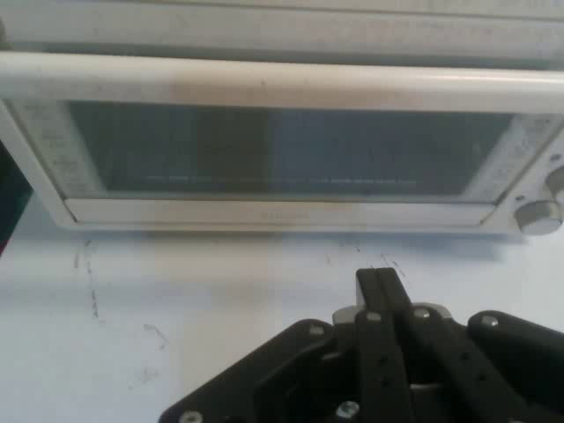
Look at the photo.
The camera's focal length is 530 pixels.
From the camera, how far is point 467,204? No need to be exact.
From the viewpoint of this photo, point 467,204 is 497 mm away.
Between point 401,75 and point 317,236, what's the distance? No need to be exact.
The segment joining point 401,75 and point 317,236 has a length of 280 mm.
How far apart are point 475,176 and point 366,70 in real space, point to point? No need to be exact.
From point 475,176 to point 366,70 it is 202 mm.
